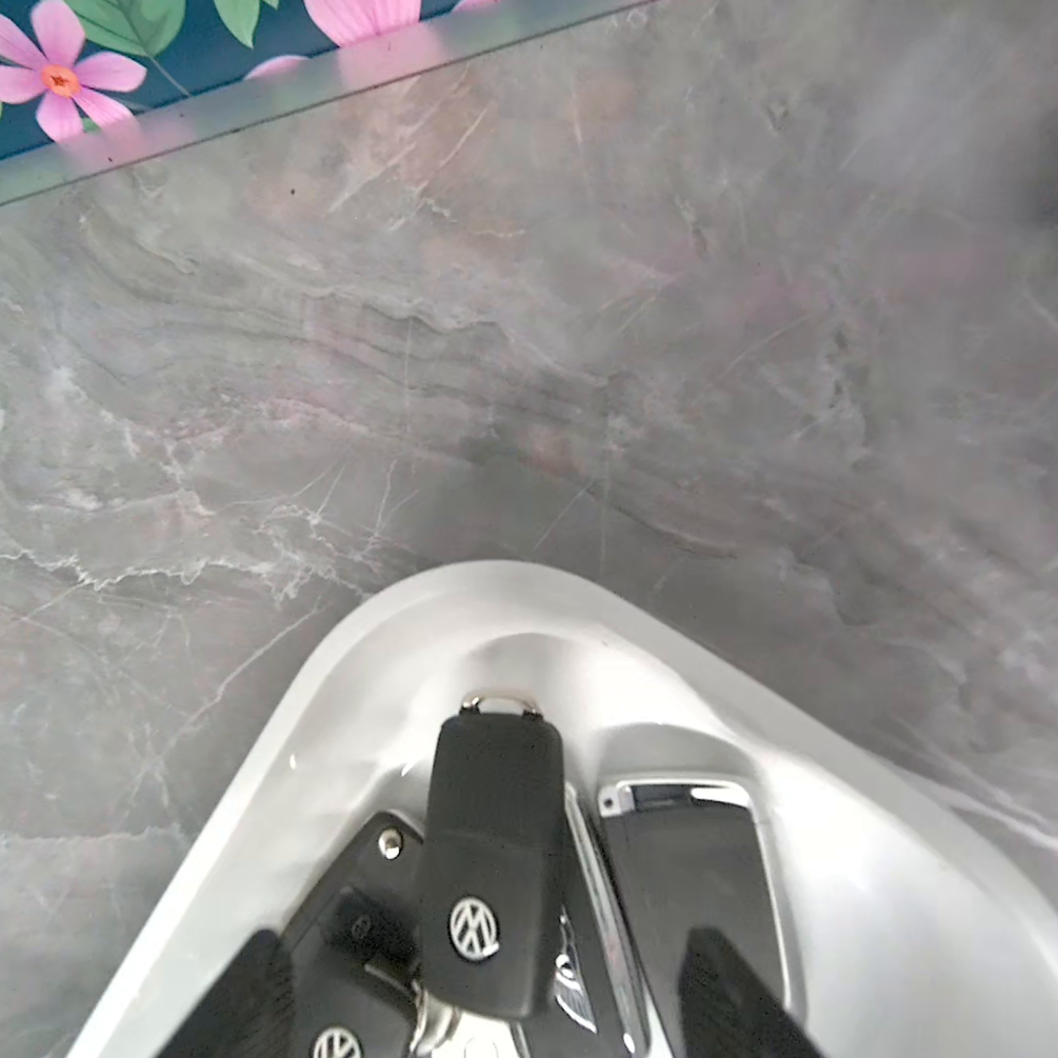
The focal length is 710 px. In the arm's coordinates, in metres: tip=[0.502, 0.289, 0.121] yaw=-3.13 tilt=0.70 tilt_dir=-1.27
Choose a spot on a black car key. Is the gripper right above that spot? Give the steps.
Black car key: pixel (492, 874)
Where the gripper would land: (536, 866)
Gap right in the image ~ -0.011 m
Gap up in the image ~ -0.002 m
Image right, in the arm's axes = (cos(yaw), sin(yaw)) = (cos(-3.13), sin(-3.13)) = (-1.000, -0.012)
Image up, in the arm's axes = (-sin(yaw), cos(yaw)) = (0.012, -1.000)
Move = gap right * image right + gap up * image up = -0.011 * (-1.000, -0.012) + (-0.002) * (0.012, -1.000) = (0.011, 0.002) m
New position = tip + move = (0.502, 0.289) + (0.011, 0.002) = (0.513, 0.291) m
Distance to move = sqrt(0.011**2 + 0.002**2) = 0.011 m
Lined up (within 0.02 m)? 0.011 < 0.02, so yes
